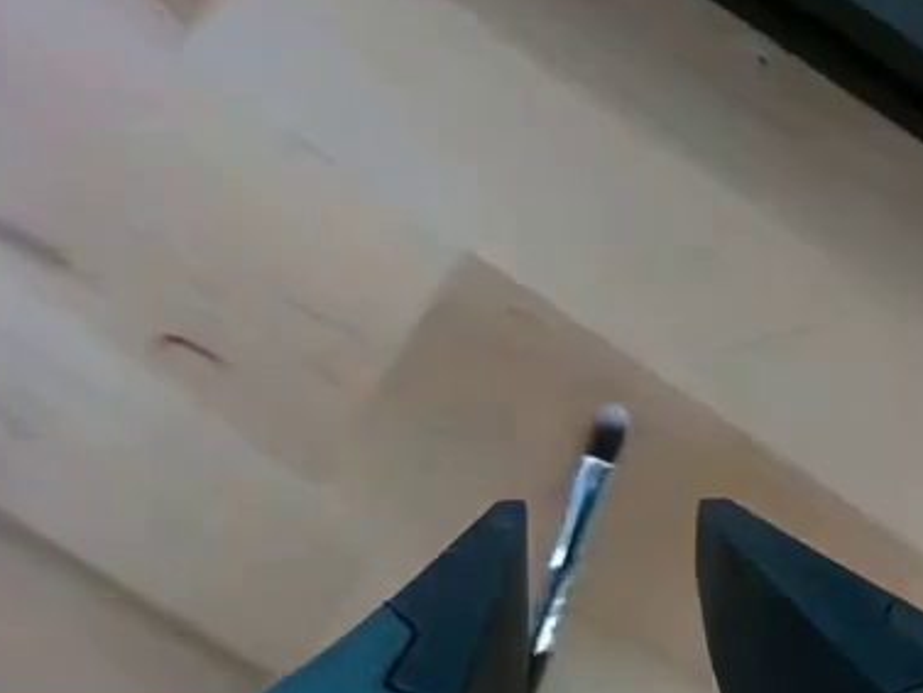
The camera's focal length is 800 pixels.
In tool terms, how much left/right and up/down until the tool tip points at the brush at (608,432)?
left by 2 millimeters, up by 8 millimeters
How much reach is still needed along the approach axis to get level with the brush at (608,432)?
20 millimeters
